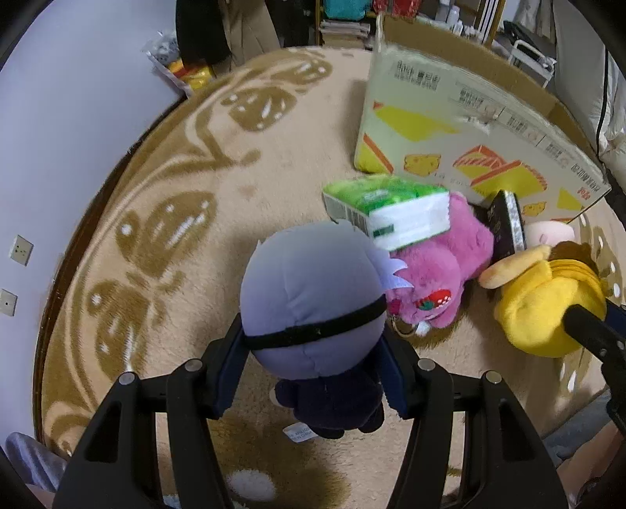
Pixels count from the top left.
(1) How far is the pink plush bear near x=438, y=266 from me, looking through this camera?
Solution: 11.9 centimeters.
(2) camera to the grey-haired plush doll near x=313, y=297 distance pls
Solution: 8.3 centimeters.
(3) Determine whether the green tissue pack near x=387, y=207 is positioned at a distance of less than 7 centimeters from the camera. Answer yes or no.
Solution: No.
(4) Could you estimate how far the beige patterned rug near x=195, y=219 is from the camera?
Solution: 19.2 centimeters.
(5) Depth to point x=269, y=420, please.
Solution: 12.8 centimeters.
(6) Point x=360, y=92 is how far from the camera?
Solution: 25.2 centimeters.
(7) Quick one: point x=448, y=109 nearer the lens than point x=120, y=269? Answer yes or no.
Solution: Yes.
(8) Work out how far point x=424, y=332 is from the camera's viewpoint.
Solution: 15.3 centimeters.
